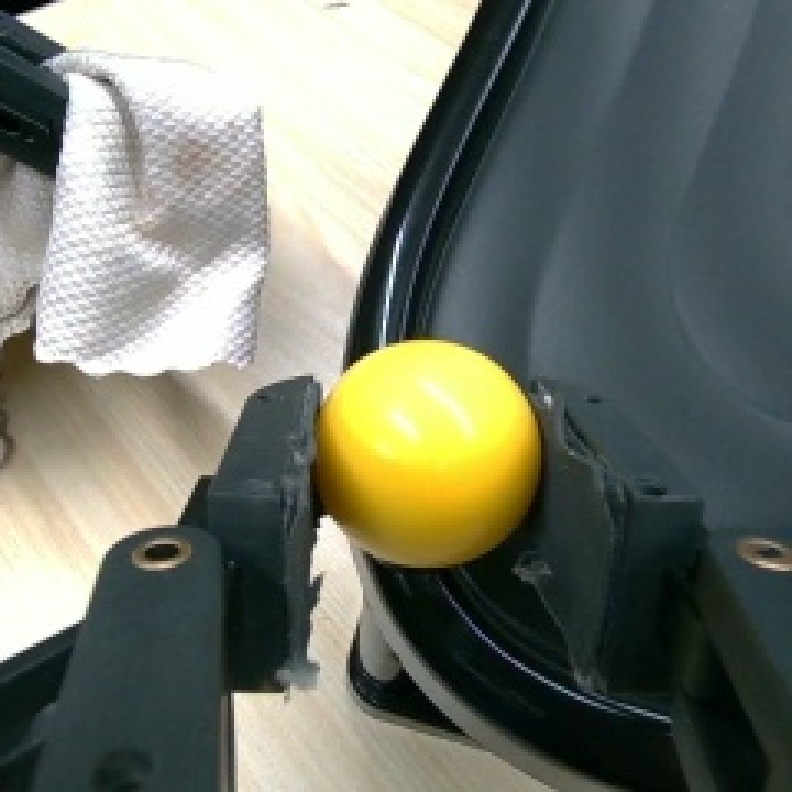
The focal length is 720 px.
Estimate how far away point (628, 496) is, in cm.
7.9
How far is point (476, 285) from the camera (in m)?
0.157
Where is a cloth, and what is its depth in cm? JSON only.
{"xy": [110, 212], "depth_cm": 19.4}
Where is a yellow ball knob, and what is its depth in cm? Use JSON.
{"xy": [427, 450], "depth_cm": 9.6}
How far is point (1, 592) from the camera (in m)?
0.228
